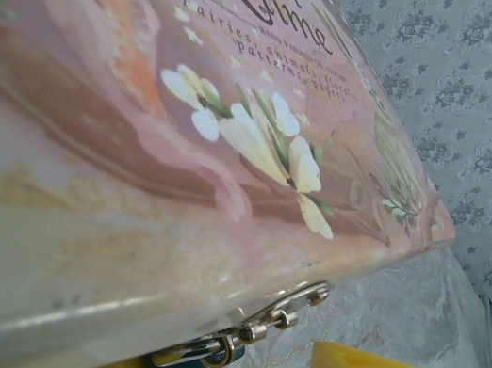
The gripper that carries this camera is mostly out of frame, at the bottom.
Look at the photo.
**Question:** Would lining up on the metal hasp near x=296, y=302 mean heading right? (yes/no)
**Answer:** Yes.

